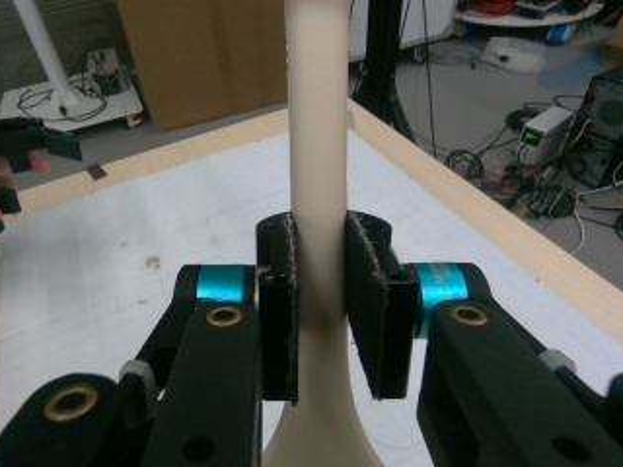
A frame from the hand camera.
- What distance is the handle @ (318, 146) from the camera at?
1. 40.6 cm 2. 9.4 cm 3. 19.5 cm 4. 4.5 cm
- 2
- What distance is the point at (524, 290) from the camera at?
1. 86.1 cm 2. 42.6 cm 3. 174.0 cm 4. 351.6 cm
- 2
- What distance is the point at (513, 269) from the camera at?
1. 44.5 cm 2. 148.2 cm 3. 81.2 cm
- 1
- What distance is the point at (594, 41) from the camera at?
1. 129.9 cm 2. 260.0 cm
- 2
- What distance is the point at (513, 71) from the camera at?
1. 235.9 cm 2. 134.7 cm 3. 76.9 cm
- 1
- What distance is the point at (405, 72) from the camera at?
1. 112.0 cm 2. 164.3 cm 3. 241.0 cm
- 3
